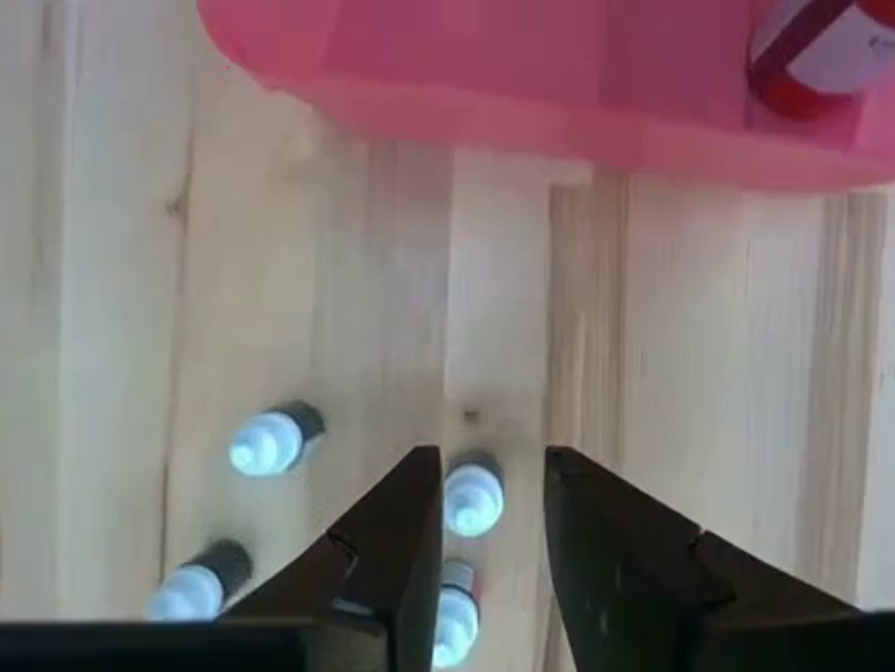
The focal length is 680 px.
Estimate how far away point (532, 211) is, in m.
0.212
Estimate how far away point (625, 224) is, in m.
0.209
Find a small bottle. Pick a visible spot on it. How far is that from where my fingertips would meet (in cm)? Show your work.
Where the fingertips would meet: pixel (506, 484), depth ≈ 10.9 cm
Small bottle: pixel (275, 437), depth ≈ 18.7 cm
Forward = object depth - fingertip depth = 18.7 - 10.9 = 7.8 cm
Right of the fingertips ≈ -5.6 cm
Down from the fingertips ≈ 0.0 cm
Total distance = √(forward² + right² + down²) = √(7.8² + (-5.6)² + 0.0²) = 9.6 cm
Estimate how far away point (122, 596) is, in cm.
23.3
